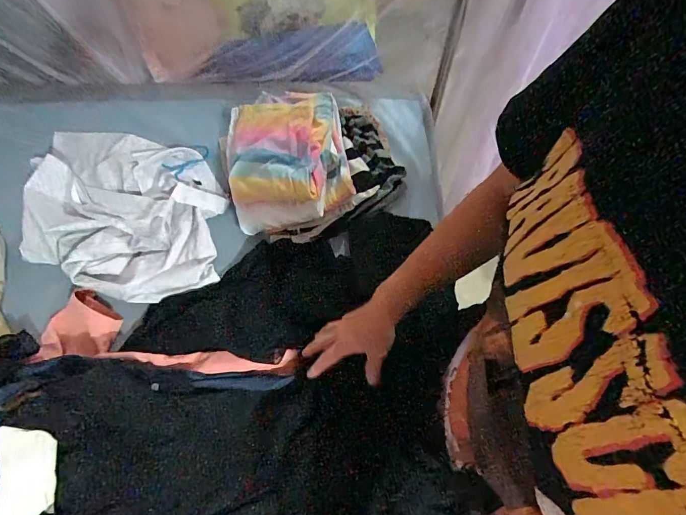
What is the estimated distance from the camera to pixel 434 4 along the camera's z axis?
2.965ft

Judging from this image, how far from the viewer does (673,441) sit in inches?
5.82

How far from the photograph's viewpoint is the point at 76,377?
0.579 meters

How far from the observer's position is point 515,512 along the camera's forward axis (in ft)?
0.842

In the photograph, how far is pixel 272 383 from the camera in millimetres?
592

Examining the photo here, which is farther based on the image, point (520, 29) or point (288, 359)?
point (288, 359)

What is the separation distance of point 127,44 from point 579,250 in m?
1.071

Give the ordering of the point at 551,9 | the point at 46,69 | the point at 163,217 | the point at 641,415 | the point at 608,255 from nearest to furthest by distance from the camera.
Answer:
the point at 641,415 < the point at 608,255 < the point at 551,9 < the point at 163,217 < the point at 46,69

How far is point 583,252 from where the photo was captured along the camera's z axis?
0.658 ft

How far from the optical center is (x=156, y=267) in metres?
0.693

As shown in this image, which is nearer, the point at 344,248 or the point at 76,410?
the point at 76,410

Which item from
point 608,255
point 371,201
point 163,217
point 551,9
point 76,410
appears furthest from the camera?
point 371,201

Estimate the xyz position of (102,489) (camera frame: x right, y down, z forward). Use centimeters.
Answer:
(-34.1, 32.7, 53.5)

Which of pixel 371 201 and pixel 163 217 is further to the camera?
pixel 371 201

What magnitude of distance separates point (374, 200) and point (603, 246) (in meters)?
0.592

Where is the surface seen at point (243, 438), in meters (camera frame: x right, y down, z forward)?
(-0.148, 0.267, 0.571)

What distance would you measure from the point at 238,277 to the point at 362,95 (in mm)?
585

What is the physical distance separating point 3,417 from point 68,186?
43.9 centimetres

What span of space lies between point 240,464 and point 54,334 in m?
0.407

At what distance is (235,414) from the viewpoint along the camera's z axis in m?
0.582

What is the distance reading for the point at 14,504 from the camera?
492 millimetres

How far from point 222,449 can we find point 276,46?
33.04 inches

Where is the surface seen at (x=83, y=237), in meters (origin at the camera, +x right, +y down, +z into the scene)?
(-0.488, -0.038, 0.711)
